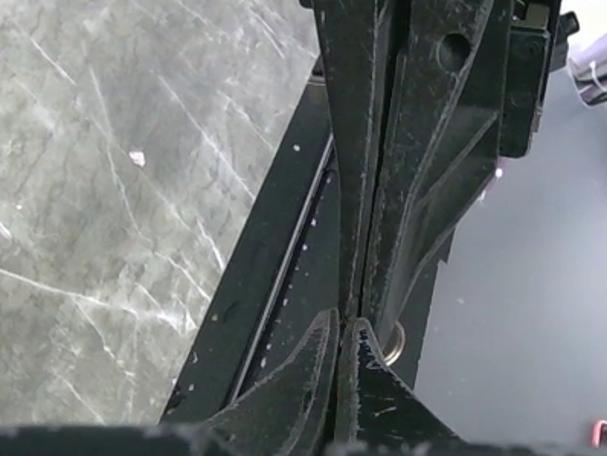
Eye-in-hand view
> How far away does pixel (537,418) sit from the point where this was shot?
Depth: 47.6 cm.
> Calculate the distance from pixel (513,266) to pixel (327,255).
21.0 cm or so.
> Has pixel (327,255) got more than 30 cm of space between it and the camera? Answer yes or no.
yes
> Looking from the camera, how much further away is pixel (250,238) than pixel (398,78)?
Looks like 22.9 cm.
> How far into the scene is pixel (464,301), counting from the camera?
I'd say 46.7 cm.
